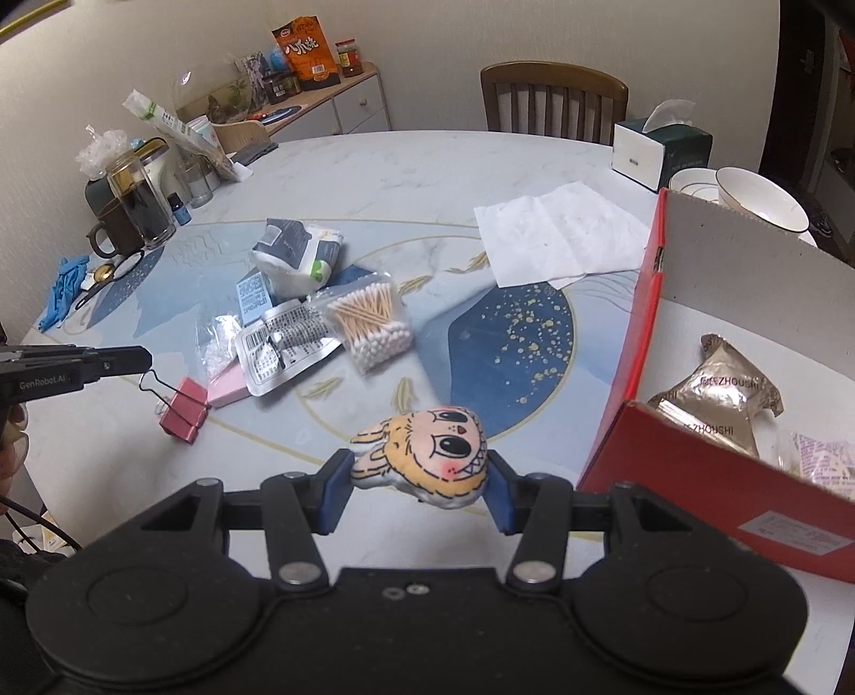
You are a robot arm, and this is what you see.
Which direction, right or left, gets the small plush face toy over to the tissue box seen at (651,157)?
right

Which side of the image would the small plush face toy move toward on its way to the foil packet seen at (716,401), the left or the right?
right

Which way must the red cardboard box seen at (720,271) move to reach the small plush face toy, left or right?
left

If the small plush face toy were pushed to the red cardboard box seen at (720,271), would it move closer to the viewer or farther from the viewer?
farther

If the robot picked up the tissue box seen at (651,157) and set it down at the small plush face toy, would the object move farther from the camera or closer to the camera?
closer

Within the camera frame, is the tissue box seen at (651,157) situated up or down from the red cardboard box seen at (720,271)?
up

